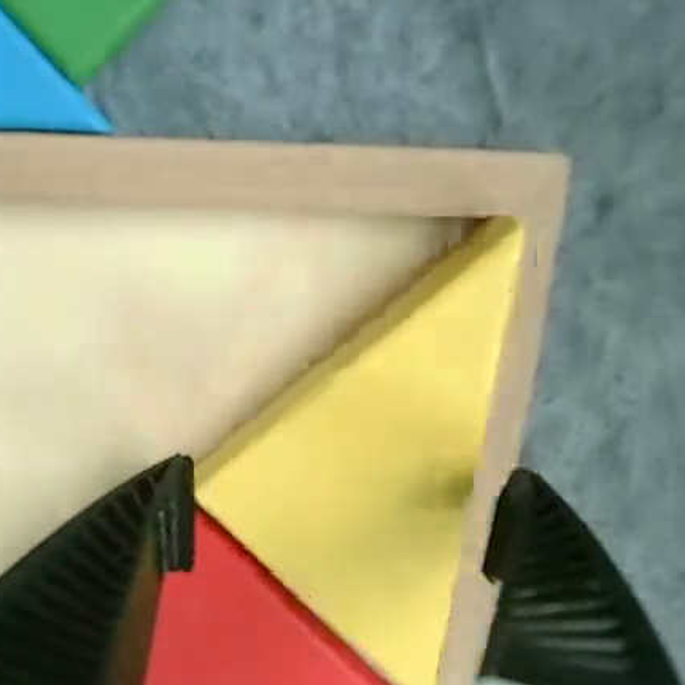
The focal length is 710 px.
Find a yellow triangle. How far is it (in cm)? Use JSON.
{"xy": [391, 441], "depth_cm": 12.3}
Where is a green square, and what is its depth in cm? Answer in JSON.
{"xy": [81, 0], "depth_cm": 9.9}
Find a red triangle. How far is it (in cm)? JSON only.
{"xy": [232, 647], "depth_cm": 13.2}
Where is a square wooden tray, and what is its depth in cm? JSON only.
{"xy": [154, 170], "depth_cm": 10.9}
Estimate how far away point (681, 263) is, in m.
0.129
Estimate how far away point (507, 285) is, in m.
0.115
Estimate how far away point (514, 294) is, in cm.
11.9
